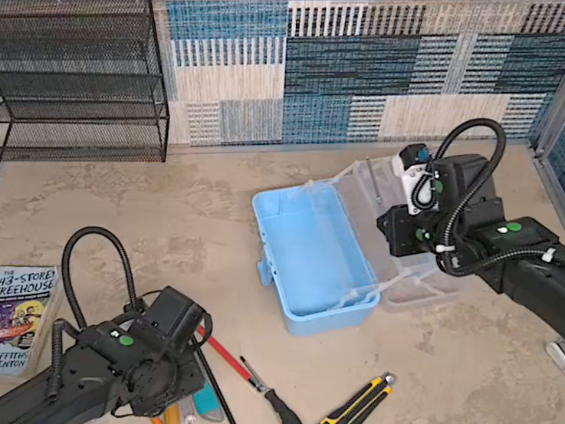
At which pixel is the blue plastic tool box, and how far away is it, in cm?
(320, 274), 105.0 cm
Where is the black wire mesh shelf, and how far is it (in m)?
(89, 88), 1.162 m
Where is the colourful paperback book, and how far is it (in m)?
(11, 317), 0.965 m
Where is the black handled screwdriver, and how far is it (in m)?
(291, 422), 0.852 m
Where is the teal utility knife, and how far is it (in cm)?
(208, 404), 88.6 cm
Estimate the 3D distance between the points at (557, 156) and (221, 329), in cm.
80.9
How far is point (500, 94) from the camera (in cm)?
118.2
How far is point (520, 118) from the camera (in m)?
1.236
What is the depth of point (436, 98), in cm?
119.4
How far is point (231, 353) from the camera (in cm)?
93.7
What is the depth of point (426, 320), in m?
0.982
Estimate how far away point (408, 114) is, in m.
1.229
